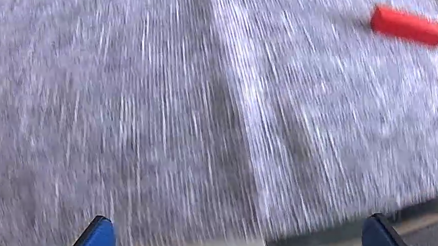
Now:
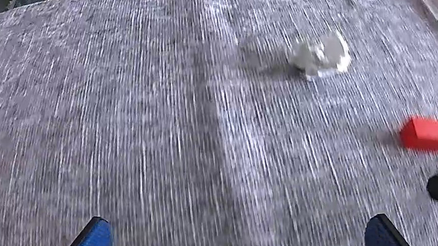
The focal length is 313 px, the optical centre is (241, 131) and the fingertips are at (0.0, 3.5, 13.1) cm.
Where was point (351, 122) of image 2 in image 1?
[325, 10]
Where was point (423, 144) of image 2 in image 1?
[390, 27]
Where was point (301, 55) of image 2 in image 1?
out of view
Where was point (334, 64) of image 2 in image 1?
out of view
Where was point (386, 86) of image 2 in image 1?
out of view
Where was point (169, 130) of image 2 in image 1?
[169, 6]
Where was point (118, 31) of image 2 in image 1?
out of view
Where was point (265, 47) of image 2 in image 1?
out of view
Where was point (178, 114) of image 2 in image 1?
out of view
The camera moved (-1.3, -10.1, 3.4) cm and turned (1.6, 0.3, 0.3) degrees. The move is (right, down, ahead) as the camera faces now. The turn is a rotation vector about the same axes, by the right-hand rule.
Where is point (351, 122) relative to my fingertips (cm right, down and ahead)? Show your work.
In image 1: (325, 10)
Lens distortion: too large to triangulate
Depth ≈ 24.1 cm
Right of the camera ≈ 8.9 cm
Down from the camera ≈ -0.7 cm
Offset = (right, down, depth) - fingertips = (8.9, -0.7, 24.1) - (0.0, 3.5, 13.1) = (8.9, -4.2, 11.0) cm
Between the fingers? no
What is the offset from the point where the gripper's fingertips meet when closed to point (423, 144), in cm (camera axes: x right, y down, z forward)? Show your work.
In image 1: (390, 27)
Lens distortion: too large to triangulate
Depth ≈ 22.5 cm
Right of the camera ≈ 14.9 cm
Down from the camera ≈ 1.1 cm
Offset = (right, down, depth) - fingertips = (14.9, 1.1, 22.5) - (0.0, 3.5, 13.1) = (14.9, -2.4, 9.4) cm
Between the fingers? no
